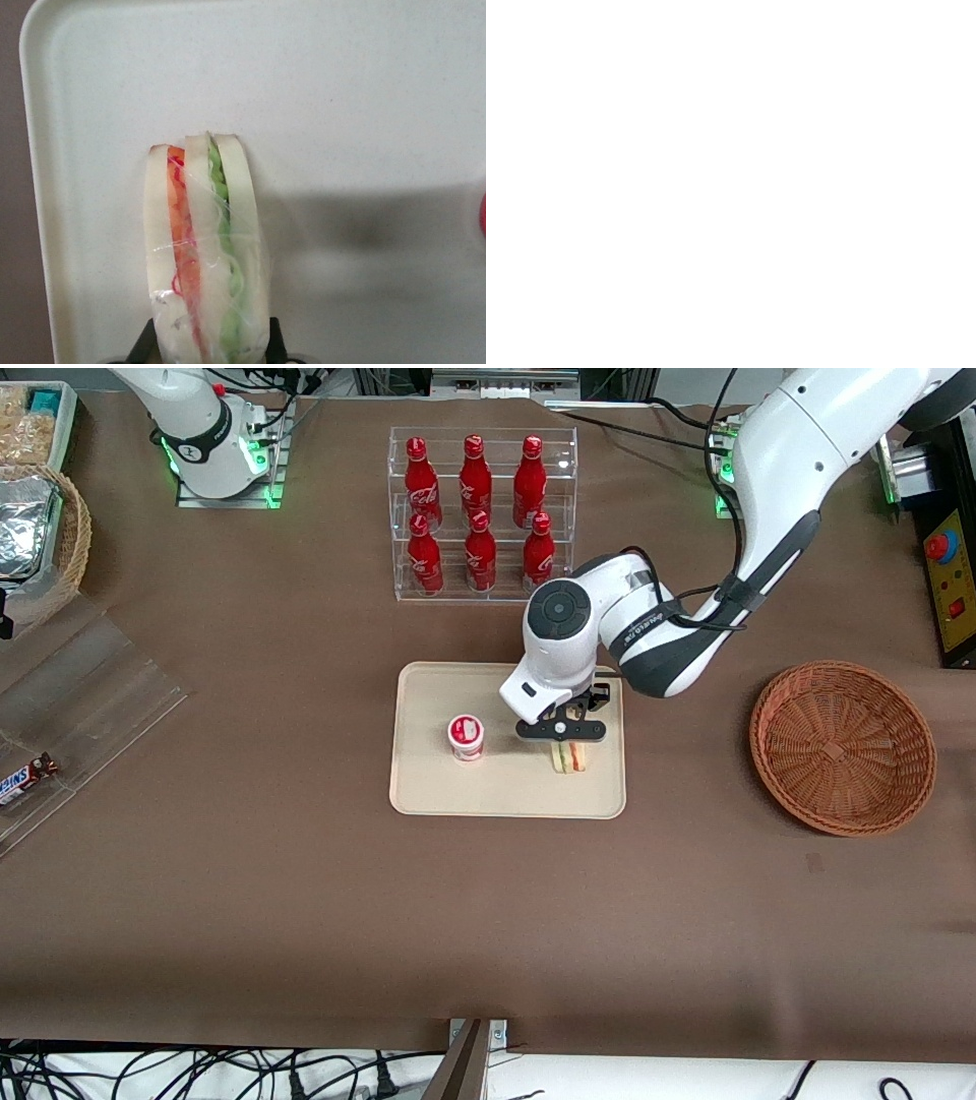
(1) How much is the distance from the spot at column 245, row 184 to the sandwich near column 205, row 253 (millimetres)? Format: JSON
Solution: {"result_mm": 36}
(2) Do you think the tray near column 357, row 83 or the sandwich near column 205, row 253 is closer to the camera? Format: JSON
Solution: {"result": "sandwich"}
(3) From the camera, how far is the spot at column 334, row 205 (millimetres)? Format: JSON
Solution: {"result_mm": 192}
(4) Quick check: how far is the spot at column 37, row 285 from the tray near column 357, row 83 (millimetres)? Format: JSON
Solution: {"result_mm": 214}
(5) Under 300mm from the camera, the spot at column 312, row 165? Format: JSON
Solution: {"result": true}
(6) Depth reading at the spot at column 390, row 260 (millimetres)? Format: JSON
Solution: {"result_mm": 192}
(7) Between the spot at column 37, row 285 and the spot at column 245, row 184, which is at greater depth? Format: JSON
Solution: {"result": "spot at column 37, row 285"}
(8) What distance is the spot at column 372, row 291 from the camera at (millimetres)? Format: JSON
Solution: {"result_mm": 195}
